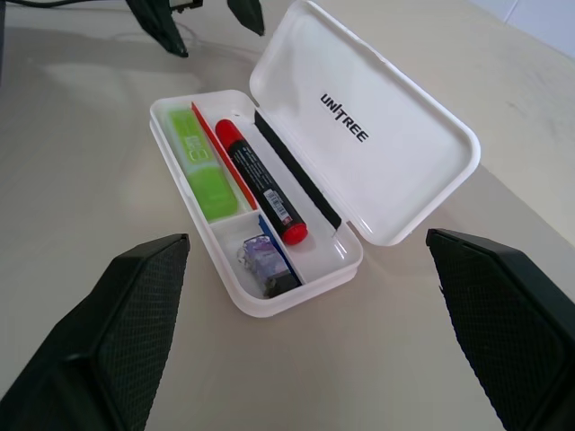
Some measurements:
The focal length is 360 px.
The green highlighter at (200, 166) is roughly 0.026 m across.
